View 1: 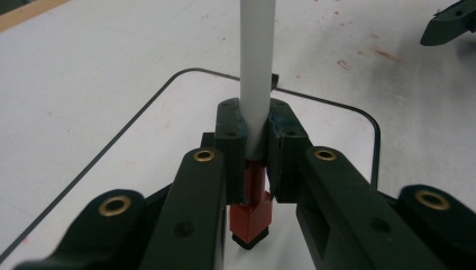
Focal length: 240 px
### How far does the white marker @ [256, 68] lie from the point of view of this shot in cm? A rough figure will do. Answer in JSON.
{"answer_cm": 9}

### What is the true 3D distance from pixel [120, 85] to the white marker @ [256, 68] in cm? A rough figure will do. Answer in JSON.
{"answer_cm": 16}

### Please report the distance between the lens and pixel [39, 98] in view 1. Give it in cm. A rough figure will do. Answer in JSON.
{"answer_cm": 19}

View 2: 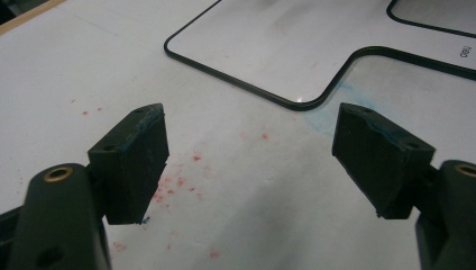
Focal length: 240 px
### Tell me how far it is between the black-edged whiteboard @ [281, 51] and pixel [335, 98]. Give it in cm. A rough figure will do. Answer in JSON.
{"answer_cm": 6}

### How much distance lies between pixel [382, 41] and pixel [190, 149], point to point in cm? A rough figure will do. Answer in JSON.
{"answer_cm": 17}

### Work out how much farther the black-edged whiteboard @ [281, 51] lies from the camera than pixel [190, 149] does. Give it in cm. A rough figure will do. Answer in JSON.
{"answer_cm": 4}

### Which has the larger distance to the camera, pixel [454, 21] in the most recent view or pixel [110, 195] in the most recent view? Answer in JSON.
{"answer": "pixel [454, 21] in the most recent view"}

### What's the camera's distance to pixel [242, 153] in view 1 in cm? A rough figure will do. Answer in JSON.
{"answer_cm": 8}

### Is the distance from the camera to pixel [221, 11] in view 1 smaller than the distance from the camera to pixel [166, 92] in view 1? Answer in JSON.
{"answer": false}

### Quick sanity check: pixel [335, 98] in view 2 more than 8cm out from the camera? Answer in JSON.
{"answer": true}

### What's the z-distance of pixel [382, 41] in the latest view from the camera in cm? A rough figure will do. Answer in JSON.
{"answer_cm": 19}

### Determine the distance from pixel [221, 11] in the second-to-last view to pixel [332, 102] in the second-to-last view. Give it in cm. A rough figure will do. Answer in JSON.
{"answer_cm": 19}

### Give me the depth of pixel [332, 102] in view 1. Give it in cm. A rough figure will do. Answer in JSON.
{"answer_cm": 18}

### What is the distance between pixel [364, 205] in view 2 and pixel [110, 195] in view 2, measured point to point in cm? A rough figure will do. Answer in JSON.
{"answer_cm": 12}

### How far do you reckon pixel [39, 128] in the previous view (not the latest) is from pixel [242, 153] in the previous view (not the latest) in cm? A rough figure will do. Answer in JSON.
{"answer_cm": 17}

